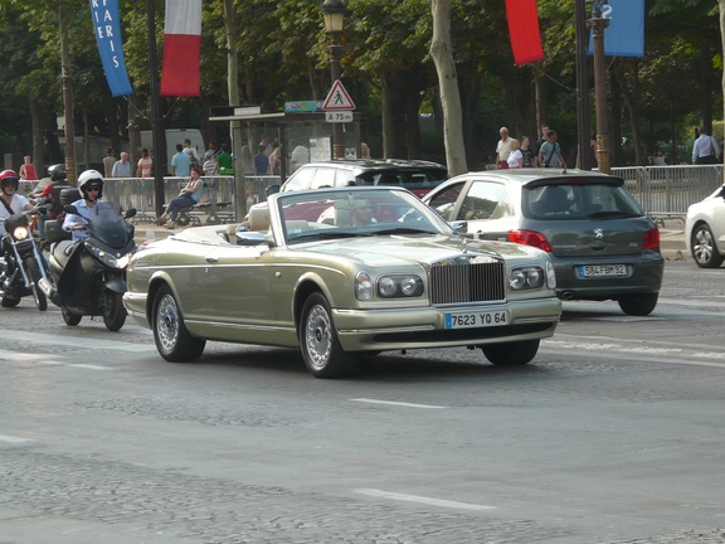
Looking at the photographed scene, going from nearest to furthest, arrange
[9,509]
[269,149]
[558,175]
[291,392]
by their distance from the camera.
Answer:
1. [9,509]
2. [291,392]
3. [558,175]
4. [269,149]

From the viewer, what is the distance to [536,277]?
13503mm

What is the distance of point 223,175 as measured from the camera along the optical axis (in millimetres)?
45724

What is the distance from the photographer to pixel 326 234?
14319mm

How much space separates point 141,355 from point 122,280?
2.81m

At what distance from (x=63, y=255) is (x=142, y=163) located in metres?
30.5

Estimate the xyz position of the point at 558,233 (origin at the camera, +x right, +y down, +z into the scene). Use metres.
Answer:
(1.92, -0.38, 18.20)

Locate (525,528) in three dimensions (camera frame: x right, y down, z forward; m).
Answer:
(0.64, 1.01, 7.33)

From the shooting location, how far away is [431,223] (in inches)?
575

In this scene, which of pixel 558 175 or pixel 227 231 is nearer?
pixel 227 231

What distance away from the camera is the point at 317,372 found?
13.5m

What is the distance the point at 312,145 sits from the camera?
39836 mm

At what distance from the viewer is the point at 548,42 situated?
5286cm

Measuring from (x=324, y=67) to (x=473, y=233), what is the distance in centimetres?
4127

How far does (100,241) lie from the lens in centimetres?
1918

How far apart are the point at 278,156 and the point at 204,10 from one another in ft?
79.5

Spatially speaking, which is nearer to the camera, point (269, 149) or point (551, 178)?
point (551, 178)

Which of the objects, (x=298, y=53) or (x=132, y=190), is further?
(x=298, y=53)

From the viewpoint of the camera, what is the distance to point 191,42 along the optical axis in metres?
40.4

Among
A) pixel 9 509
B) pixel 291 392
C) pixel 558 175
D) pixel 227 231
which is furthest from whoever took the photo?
pixel 558 175

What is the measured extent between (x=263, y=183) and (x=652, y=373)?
29.2 m

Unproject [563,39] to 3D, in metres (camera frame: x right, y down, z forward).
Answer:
(5.59, -6.46, 51.58)

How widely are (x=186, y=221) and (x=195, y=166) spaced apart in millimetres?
1325
